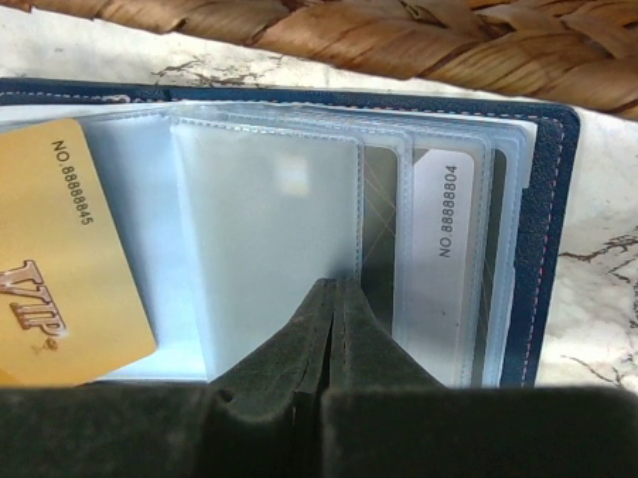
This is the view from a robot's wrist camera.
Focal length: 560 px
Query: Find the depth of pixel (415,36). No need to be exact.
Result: approximately 5 cm
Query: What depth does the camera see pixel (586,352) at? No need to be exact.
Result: approximately 15 cm
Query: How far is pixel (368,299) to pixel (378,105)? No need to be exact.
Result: approximately 5 cm
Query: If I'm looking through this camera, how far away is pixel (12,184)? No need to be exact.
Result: approximately 15 cm
